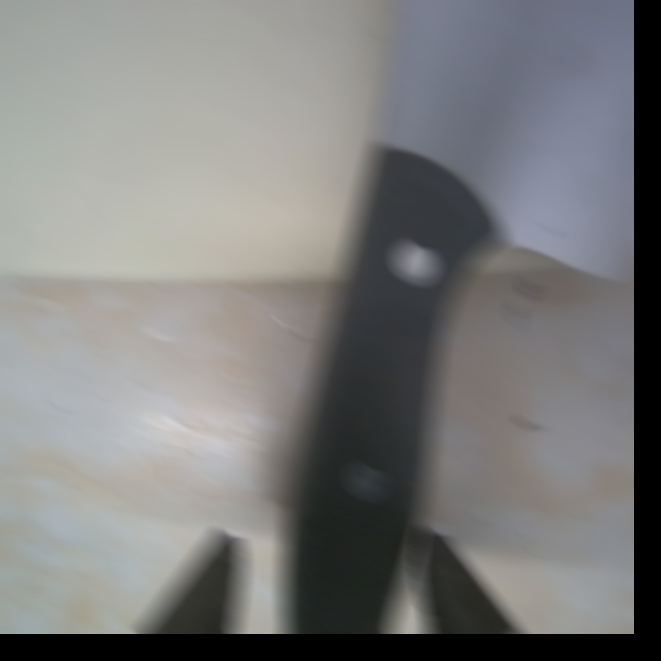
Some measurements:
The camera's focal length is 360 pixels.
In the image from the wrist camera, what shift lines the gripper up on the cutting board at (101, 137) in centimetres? Left: 5.7 cm / up: 8.8 cm
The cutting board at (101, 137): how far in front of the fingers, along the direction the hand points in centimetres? About 3.4 cm
